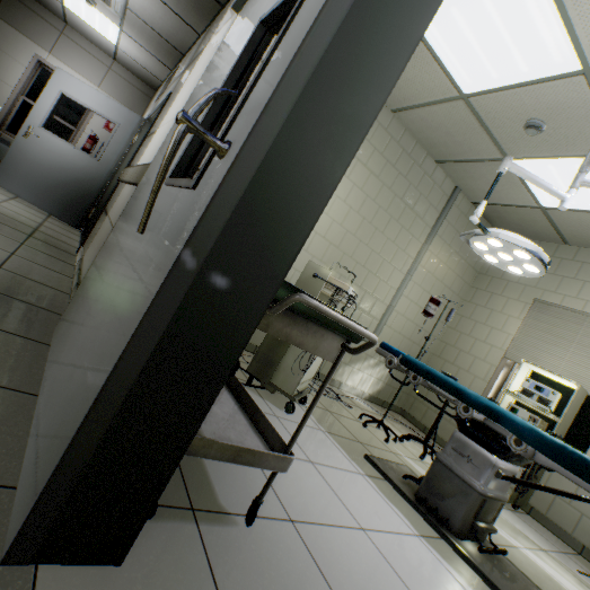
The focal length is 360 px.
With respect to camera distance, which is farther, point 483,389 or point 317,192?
point 483,389

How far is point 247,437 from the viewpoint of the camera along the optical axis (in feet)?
5.14

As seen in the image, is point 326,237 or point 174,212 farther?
point 326,237

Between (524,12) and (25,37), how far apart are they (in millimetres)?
8719

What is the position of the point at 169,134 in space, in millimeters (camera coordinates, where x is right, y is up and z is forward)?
(-701, 899, 1942)

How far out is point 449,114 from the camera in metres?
3.74

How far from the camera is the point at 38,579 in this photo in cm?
86

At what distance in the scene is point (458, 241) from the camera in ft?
18.0

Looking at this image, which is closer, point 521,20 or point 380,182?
point 521,20

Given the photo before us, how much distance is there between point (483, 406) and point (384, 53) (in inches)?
86.3

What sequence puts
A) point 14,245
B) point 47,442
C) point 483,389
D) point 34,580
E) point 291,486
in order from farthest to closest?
point 483,389 > point 14,245 > point 291,486 > point 47,442 > point 34,580

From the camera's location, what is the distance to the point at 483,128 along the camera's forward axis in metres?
3.69

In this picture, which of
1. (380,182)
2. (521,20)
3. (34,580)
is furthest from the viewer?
(380,182)

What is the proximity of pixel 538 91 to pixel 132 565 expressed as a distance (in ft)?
12.9

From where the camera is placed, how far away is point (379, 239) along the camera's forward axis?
472cm

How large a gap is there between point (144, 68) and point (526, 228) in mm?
7551

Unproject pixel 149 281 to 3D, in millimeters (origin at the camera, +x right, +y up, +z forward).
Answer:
(-378, 38, 920)

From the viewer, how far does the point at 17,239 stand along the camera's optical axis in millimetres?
3296

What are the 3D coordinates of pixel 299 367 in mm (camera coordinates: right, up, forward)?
(30, -555, 2868)

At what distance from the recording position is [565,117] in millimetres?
3060

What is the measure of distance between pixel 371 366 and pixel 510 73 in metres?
3.77

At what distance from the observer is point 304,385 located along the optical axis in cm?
320

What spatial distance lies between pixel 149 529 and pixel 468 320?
5.54 metres
